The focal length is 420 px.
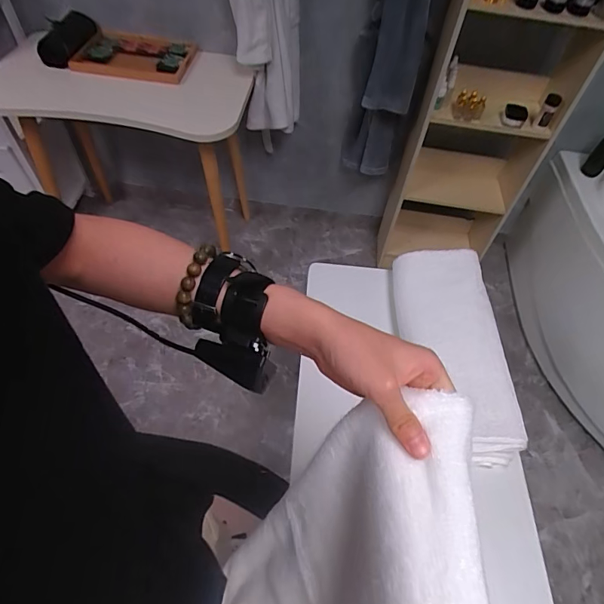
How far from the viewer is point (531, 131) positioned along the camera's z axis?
4.146 feet

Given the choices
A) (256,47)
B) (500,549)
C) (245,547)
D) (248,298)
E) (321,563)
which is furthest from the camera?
(256,47)

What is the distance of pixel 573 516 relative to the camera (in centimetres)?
138.7

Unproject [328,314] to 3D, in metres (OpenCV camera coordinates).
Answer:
(0.021, 0.010, 0.339)

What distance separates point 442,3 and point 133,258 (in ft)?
3.805

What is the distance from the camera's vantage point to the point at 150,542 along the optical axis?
471mm

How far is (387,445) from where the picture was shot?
0.322 m

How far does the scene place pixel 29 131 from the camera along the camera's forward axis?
1373mm

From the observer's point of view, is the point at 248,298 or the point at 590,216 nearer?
the point at 248,298

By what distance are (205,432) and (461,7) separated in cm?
147.1

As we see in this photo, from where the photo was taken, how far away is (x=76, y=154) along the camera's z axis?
1.706 metres

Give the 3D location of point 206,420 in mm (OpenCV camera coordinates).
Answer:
(-335, 414, 1512)

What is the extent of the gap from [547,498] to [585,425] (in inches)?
14.21

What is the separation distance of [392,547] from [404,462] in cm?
5.5

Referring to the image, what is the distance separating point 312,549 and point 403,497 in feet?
0.585

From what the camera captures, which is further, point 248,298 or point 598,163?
point 598,163

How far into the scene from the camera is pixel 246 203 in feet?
6.546

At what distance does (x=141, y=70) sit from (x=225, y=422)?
1.246 metres

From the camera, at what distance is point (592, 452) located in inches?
59.34

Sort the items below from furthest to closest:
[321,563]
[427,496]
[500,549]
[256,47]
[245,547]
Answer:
[256,47] > [500,549] > [245,547] > [321,563] > [427,496]

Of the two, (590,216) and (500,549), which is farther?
(590,216)

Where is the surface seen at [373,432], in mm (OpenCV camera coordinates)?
(57, 103, 337)

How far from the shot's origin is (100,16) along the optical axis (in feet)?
5.181
